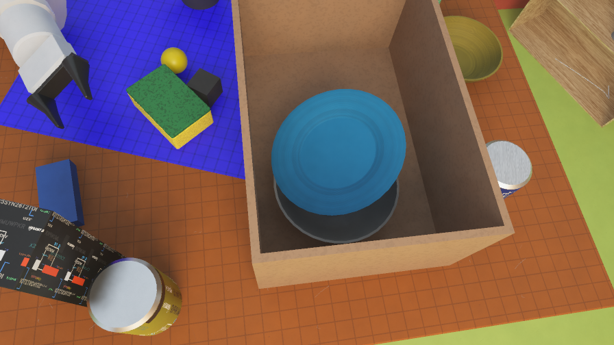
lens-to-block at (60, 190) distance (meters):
0.551
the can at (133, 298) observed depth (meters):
0.421
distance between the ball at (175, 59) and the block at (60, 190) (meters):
0.245
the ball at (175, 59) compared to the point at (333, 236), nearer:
point at (333, 236)
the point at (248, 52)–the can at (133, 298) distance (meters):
0.417
